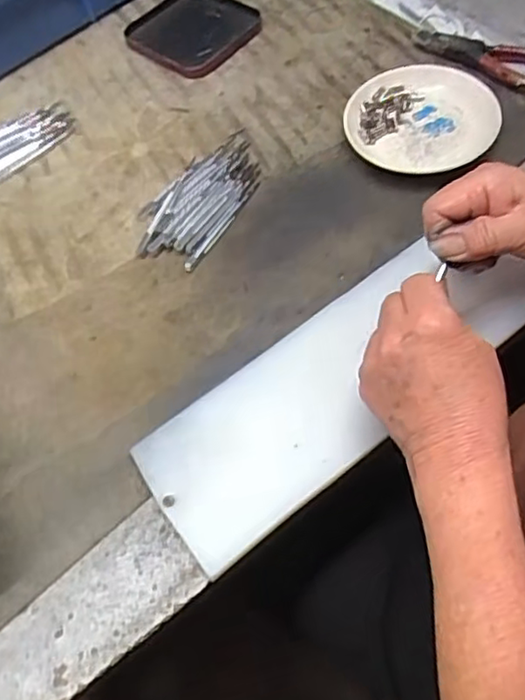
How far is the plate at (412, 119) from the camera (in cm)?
52.9
